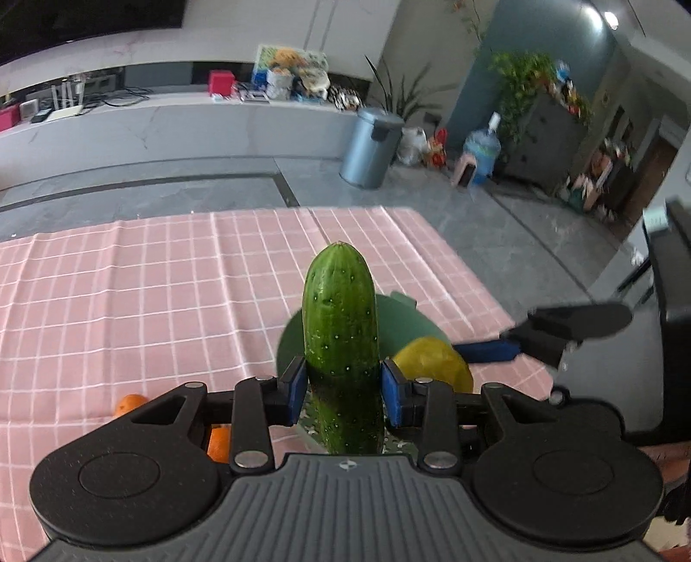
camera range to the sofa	sofa not visible
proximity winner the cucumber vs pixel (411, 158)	the cucumber
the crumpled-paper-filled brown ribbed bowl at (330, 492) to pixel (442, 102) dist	crumpled-paper-filled brown ribbed bowl not found
